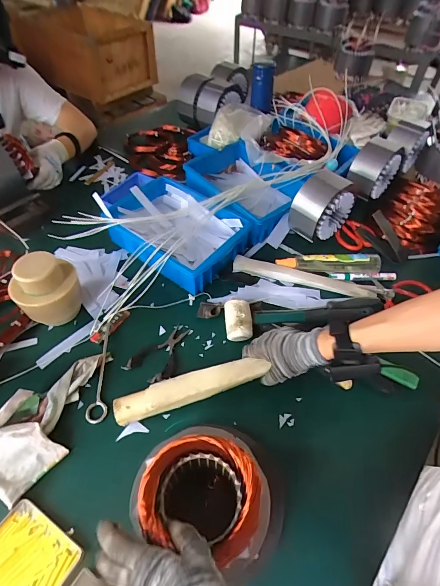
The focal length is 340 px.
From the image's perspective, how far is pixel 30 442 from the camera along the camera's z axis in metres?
0.500

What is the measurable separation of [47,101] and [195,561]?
43.23 inches

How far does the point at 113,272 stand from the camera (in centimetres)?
74.0

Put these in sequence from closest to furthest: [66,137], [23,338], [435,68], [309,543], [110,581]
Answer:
[110,581] → [309,543] → [23,338] → [66,137] → [435,68]

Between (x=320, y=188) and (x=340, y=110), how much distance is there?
46.7cm

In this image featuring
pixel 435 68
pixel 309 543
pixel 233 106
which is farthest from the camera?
pixel 435 68

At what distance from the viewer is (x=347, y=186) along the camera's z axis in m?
0.707

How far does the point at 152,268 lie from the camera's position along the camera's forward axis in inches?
25.42

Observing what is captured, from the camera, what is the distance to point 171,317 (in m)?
0.659

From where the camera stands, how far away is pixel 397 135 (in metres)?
0.917

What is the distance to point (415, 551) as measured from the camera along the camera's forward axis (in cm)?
39.3

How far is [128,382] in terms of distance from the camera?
22.78 inches

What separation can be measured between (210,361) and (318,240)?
364 mm

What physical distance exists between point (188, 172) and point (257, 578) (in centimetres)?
76.7

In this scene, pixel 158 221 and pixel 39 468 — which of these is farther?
pixel 158 221

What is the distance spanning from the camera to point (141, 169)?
0.933m

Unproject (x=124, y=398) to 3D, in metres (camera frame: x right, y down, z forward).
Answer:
(-0.150, 0.164, 0.531)

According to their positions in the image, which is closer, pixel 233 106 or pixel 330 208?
pixel 330 208

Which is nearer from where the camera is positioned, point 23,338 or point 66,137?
point 23,338

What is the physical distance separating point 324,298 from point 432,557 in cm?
43.6

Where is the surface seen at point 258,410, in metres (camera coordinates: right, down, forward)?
(0.062, 0.189, 0.549)

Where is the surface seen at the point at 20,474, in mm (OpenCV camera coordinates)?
(-283, 257, 482)

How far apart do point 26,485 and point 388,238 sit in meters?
0.853
